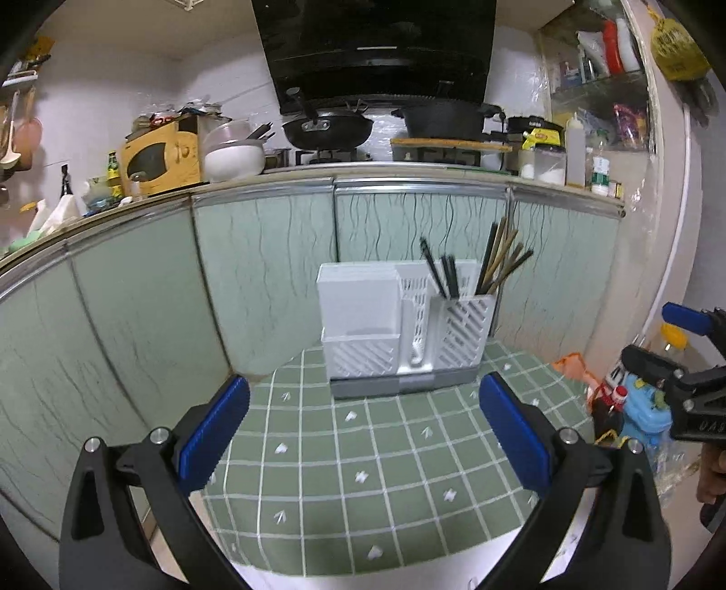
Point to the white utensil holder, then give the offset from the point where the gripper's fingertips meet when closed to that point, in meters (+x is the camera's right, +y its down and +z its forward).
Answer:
[399,327], offset (0.050, 0.000, 0.235)

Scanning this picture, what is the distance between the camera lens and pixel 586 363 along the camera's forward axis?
76.9cm

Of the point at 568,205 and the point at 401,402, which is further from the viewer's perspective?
the point at 568,205

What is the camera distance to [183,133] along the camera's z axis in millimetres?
756

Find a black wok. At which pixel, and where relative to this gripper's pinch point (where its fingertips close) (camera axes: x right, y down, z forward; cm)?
(327, 130), offset (-10.9, -56.8, 62.1)

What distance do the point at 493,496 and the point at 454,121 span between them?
950 mm

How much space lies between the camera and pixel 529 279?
68.8cm

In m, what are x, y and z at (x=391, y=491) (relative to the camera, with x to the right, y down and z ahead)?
(0.034, 0.220, 0.267)

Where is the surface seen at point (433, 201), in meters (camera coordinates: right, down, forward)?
(0.175, -0.247, 0.648)

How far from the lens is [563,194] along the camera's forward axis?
1.881 feet

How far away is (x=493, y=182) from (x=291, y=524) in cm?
77.8

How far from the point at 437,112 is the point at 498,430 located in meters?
0.933

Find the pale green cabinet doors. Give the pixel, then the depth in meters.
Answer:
(263, 272), 0.781 meters

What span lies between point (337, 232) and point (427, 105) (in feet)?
1.754

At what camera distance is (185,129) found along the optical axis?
0.753m

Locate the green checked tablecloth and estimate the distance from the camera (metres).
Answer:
(363, 477), 0.286 metres

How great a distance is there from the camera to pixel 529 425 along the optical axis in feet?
0.233

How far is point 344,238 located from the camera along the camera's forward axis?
2.345ft

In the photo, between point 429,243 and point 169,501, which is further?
point 429,243

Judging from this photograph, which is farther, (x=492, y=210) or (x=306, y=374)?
(x=492, y=210)

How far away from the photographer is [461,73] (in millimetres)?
784
